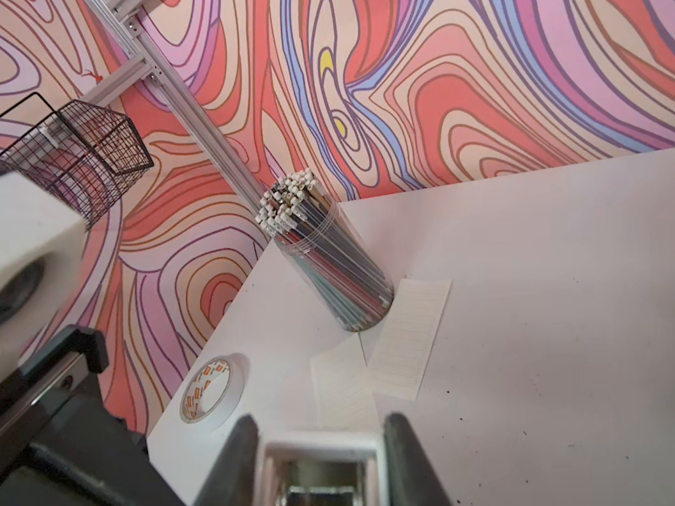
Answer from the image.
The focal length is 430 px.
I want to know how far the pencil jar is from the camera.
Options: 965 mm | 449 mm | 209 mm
449 mm
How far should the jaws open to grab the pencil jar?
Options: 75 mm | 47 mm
75 mm
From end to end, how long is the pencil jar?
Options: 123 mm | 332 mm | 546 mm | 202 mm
202 mm
